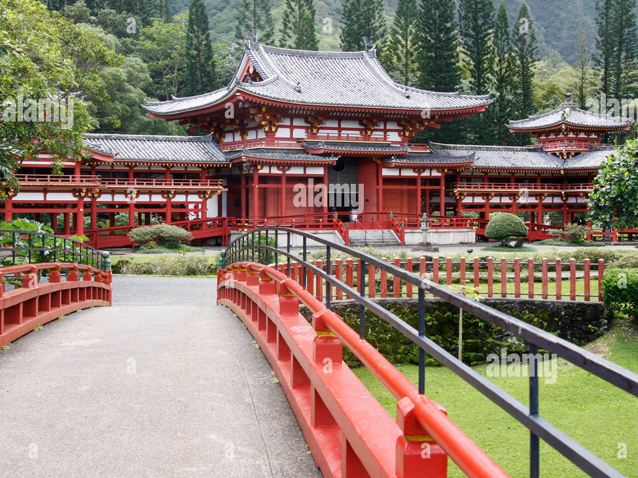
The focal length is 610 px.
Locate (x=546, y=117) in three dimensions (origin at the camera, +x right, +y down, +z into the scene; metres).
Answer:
(15.21, -8.16, 40.39)

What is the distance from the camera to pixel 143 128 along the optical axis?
43551 millimetres

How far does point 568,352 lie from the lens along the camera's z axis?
186 cm

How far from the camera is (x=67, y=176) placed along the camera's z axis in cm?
2766

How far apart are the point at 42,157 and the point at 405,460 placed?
29.1 metres

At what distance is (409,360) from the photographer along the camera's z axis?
43.6 feet

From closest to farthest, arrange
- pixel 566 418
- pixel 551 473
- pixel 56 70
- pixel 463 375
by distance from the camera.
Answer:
pixel 463 375 → pixel 551 473 → pixel 566 418 → pixel 56 70

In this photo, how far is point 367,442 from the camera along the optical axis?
10.3 feet

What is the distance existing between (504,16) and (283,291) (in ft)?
163

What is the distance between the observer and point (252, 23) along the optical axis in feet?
206

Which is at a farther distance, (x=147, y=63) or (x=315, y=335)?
(x=147, y=63)

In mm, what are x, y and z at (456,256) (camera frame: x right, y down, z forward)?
(4883, 601, 21568)

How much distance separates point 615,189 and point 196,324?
533 inches

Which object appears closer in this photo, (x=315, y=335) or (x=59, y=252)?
(x=315, y=335)

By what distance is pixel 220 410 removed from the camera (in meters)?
5.12

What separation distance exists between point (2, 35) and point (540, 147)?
114ft

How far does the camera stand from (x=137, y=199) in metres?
30.6

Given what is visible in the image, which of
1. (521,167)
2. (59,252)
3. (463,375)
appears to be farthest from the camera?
(521,167)

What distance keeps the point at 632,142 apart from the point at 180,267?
1599cm

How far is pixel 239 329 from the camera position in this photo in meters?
9.13

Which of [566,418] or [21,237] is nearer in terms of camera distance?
[566,418]

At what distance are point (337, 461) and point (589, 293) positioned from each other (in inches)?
488

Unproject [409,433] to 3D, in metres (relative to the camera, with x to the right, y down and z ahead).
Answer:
(0.40, 0.86, 2.72)
